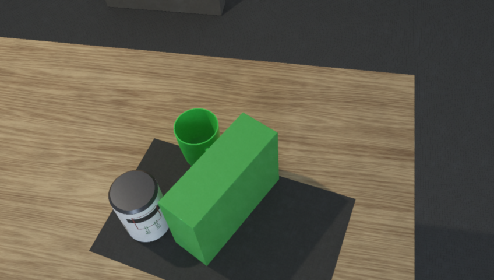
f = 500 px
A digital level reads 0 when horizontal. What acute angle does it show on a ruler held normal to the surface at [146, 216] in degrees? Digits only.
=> 0
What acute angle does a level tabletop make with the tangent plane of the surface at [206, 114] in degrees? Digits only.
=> 88
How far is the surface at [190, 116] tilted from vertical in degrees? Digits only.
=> 2
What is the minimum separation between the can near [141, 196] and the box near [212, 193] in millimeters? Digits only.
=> 23
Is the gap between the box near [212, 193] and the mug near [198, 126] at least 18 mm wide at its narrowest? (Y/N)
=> N
